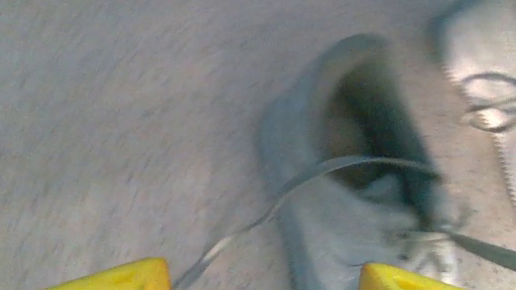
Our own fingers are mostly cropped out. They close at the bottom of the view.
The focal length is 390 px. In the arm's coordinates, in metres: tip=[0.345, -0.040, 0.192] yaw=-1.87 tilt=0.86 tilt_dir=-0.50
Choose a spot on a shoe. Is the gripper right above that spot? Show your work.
Shoe: at (507, 39)
Where the gripper would land: (203, 285)
Error right in the picture ~ 0.219 m
Error up in the picture ~ 0.180 m
Picture right, in the arm's axes = (cos(yaw), sin(yaw)) = (cos(-1.87), sin(-1.87)) = (-0.295, -0.956)
Picture up, in the arm's axes = (-sin(yaw), cos(yaw)) = (0.956, -0.295)
Move = error right * picture right + error up * picture up = 0.219 * (-0.295, -0.956) + 0.180 * (0.956, -0.295) = (0.107, -0.262) m
New position = tip + move = (0.345, -0.040) + (0.107, -0.262) = (0.452, -0.302) m
Length of the move = sqrt(0.107**2 + (-0.262)**2) = 0.283 m
Lined up (within 0.02 m)? 0.283 >= 0.02, so no
